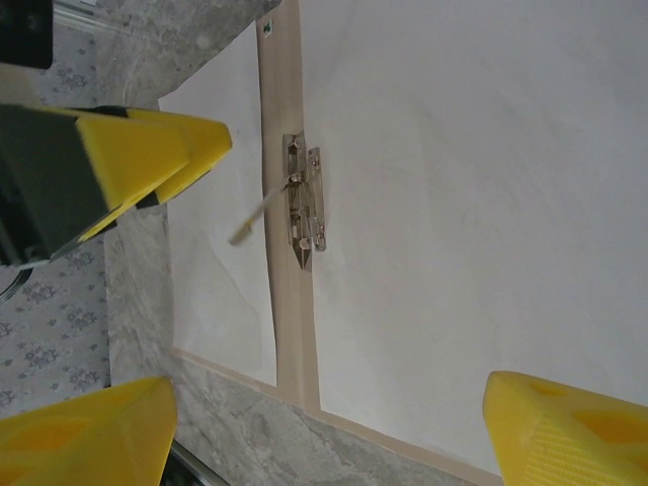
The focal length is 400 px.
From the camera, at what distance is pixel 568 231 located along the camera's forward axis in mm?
161

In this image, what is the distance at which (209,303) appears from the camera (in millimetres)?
408

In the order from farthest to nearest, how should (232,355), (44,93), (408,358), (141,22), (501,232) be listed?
(44,93), (141,22), (232,355), (408,358), (501,232)

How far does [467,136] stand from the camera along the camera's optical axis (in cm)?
19.2

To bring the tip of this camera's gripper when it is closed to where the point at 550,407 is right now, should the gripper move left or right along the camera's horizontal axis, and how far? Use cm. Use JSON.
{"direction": "right", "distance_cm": 4.0}

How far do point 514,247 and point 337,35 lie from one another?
0.575 feet

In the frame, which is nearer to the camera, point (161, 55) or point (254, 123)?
point (254, 123)

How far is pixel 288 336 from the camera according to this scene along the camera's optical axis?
0.31 meters

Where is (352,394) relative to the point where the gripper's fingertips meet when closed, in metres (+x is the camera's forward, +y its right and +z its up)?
(0.164, 0.017, -0.063)

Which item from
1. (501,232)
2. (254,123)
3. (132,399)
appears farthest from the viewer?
(254,123)

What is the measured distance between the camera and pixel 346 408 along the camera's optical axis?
0.26 m

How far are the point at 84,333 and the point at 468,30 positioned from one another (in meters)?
0.81

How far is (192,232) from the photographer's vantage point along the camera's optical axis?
1.416 ft

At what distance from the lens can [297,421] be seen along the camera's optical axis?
0.30 metres

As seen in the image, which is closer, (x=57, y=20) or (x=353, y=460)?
(x=353, y=460)

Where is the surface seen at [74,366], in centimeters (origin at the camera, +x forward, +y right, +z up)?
(73.3, -47.0, -22.9)

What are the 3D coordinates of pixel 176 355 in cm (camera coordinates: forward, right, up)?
(48.0, -18.1, -13.7)

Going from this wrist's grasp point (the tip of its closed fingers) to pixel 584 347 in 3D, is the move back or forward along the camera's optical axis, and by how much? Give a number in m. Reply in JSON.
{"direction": "forward", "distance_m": 0.065}

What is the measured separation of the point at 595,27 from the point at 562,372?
0.454 feet

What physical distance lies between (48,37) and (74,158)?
101mm

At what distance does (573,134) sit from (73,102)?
34.13 inches

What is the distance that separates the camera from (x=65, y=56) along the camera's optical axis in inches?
29.56

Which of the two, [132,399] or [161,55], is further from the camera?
[161,55]

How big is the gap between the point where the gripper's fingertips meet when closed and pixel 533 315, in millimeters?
120

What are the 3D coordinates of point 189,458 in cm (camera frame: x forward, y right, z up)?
(46.2, -16.0, -25.3)

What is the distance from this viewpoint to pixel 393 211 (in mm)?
228

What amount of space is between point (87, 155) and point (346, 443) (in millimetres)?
229
